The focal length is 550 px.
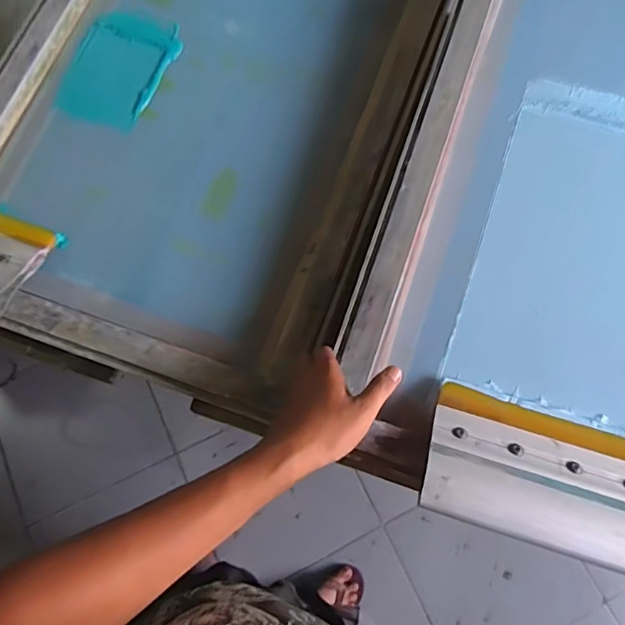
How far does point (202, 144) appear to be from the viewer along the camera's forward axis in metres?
0.650

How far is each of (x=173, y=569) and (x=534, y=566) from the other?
1.207 meters

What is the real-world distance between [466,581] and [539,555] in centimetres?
19.3

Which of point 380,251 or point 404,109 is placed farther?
point 404,109

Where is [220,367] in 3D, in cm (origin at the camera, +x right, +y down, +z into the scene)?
(-9.2, 5.5, 56.3)

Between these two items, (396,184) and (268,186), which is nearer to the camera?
(396,184)

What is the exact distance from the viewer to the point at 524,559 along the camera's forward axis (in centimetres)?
131.8

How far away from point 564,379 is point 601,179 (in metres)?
0.214

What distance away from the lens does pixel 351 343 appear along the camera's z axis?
0.516 metres

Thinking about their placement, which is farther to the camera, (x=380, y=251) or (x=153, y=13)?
(x=153, y=13)

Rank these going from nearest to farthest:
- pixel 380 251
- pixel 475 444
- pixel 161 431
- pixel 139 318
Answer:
pixel 475 444, pixel 380 251, pixel 139 318, pixel 161 431

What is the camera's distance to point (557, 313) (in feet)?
1.754

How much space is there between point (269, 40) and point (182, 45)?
10.7cm

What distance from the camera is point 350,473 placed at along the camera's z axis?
1.398 metres

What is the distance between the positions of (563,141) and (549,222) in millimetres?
90

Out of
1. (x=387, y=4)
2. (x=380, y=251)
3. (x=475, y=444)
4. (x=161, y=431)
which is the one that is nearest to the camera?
(x=475, y=444)

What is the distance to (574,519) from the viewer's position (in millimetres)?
429

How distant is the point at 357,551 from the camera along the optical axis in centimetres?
136.6

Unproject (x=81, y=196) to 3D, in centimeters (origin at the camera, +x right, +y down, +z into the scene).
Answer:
(-25.9, -13.2, 63.8)

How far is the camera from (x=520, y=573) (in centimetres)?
131.2

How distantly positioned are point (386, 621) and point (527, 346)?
3.440ft

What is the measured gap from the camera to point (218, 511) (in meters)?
0.397

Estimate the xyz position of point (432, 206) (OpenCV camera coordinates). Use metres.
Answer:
(0.128, -0.113, 0.567)
